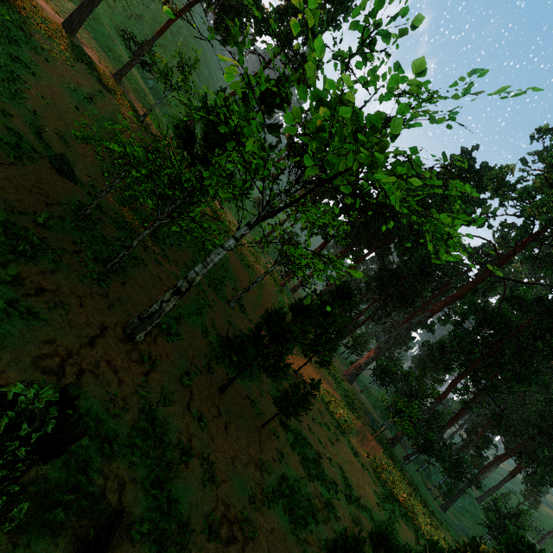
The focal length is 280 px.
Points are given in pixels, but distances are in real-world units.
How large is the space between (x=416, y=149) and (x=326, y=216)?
8.89m

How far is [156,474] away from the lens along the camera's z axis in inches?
295

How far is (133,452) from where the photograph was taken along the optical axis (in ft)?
24.3

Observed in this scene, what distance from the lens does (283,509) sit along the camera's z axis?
10609mm

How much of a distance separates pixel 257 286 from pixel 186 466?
22.4m

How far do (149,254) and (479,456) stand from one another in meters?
50.2

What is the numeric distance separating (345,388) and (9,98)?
3694 cm

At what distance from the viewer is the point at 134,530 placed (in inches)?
237

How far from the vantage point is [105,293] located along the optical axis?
424 inches

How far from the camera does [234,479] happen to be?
386 inches

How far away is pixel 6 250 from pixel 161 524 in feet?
28.6

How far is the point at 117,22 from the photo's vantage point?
3947 cm

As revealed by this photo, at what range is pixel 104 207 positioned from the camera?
55.5 ft

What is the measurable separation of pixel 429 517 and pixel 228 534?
80.1 feet

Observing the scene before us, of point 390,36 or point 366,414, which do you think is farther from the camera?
point 366,414

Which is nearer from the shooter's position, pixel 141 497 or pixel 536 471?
pixel 141 497

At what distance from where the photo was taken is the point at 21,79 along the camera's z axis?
1609cm

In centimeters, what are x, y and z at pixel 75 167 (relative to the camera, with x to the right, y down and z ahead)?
(-1316, -716, 1811)

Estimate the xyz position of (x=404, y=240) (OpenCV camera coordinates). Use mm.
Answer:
(19346, -5406, 41688)

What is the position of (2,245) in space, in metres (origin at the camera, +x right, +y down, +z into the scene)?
(-8.26, -0.92, 8.32)

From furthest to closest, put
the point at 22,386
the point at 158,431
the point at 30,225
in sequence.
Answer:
the point at 30,225, the point at 158,431, the point at 22,386

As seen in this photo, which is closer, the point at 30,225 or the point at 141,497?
the point at 141,497

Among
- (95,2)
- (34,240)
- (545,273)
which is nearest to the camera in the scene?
(34,240)
